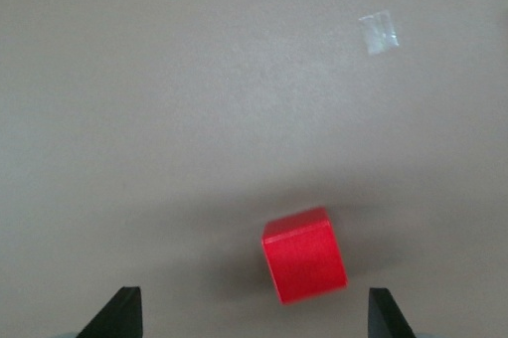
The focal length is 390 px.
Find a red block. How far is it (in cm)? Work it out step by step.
Pixel: (298, 242)
Edges: (291, 216), (314, 294)
Size in pixels = √((314 - 291)² + (294 - 216)²) = 81 px
Actual size ≈ 5.8 cm
Distance from the camera = focal length × actual size / size in pixels = 390 × 5.8 / 81 = 27.9 cm
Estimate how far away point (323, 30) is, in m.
0.30
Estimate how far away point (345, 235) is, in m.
0.31
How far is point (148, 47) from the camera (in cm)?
30.3
